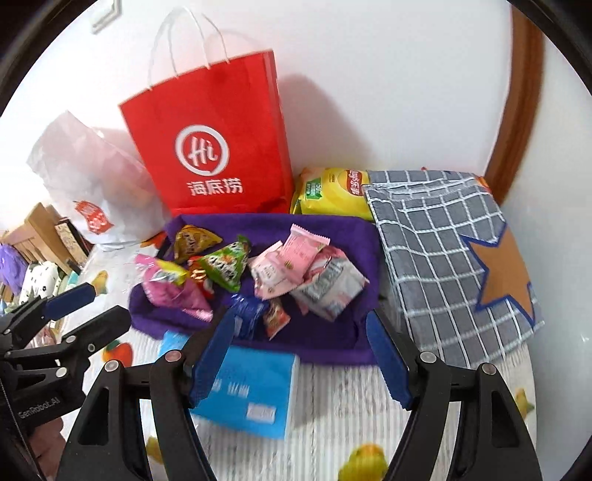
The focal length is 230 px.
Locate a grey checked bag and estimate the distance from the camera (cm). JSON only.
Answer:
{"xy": [443, 251], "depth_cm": 29.8}

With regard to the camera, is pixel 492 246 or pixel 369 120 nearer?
pixel 492 246

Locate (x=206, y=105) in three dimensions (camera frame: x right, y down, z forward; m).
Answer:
(-0.117, -0.181, 0.221)

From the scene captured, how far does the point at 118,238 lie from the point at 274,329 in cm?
37.4

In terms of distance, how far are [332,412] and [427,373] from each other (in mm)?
198

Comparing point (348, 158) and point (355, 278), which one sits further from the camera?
point (348, 158)

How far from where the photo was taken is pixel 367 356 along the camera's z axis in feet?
0.708

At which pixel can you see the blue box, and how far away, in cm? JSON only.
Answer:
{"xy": [247, 391], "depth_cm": 17.7}

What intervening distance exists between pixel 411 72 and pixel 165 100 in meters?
0.386

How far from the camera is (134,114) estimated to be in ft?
0.698

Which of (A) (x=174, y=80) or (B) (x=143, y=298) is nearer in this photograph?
(A) (x=174, y=80)

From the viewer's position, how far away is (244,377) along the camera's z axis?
0.609ft

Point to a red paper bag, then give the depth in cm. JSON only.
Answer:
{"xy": [214, 148], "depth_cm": 27.5}

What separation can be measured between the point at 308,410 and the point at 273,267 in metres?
0.179

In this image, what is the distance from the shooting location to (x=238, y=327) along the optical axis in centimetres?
25.7

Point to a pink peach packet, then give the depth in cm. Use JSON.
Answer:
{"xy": [301, 254], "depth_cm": 26.7}

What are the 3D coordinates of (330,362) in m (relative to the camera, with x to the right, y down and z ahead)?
(0.033, 0.120, 0.227)

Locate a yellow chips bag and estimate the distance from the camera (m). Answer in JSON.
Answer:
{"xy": [332, 192], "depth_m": 0.367}

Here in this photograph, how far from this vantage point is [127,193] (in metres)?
0.311

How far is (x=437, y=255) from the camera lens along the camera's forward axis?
0.961ft

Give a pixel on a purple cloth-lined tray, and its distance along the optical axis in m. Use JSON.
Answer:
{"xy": [332, 230], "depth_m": 0.345}

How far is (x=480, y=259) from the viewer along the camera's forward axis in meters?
0.280

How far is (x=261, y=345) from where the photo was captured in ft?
0.759
